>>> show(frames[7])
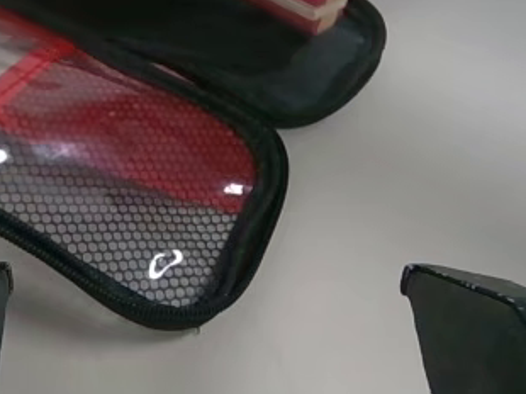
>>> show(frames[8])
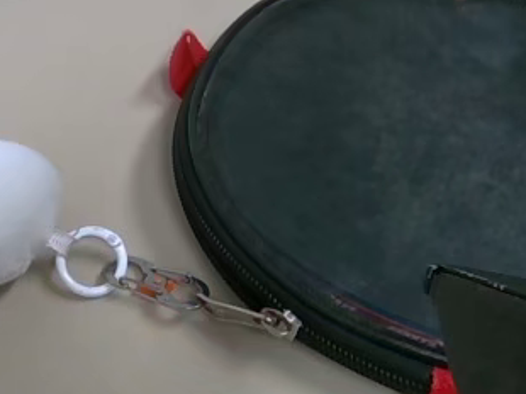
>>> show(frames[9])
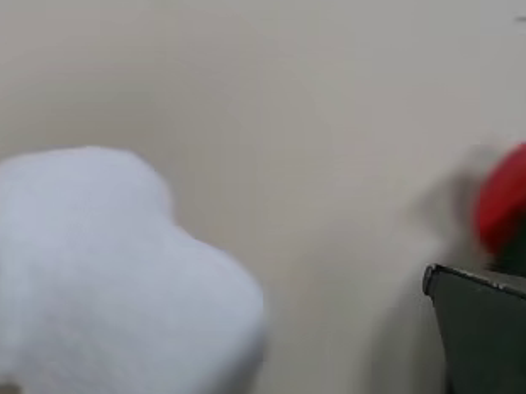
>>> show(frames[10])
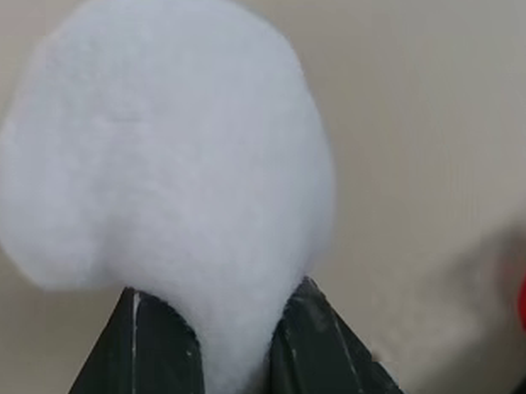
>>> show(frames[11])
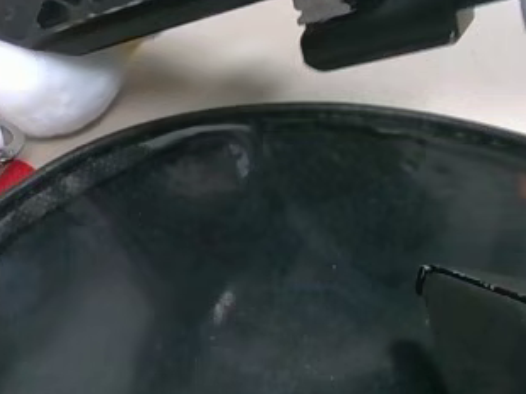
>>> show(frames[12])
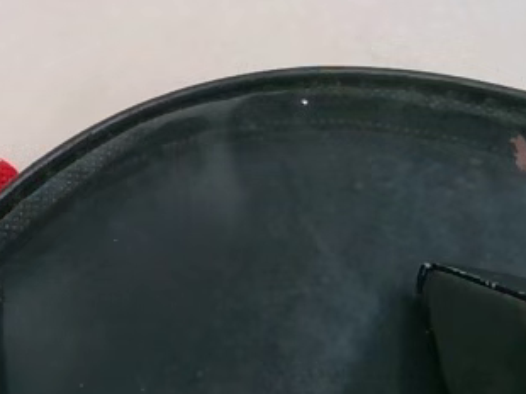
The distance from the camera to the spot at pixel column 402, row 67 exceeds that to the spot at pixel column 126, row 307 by two inches.
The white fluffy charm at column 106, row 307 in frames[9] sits four inches from the camera.
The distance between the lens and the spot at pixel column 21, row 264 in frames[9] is four inches.
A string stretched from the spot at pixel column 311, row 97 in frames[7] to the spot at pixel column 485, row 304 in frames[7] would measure nine inches.
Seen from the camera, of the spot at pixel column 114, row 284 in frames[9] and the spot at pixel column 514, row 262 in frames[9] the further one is the spot at pixel column 514, row 262 in frames[9].
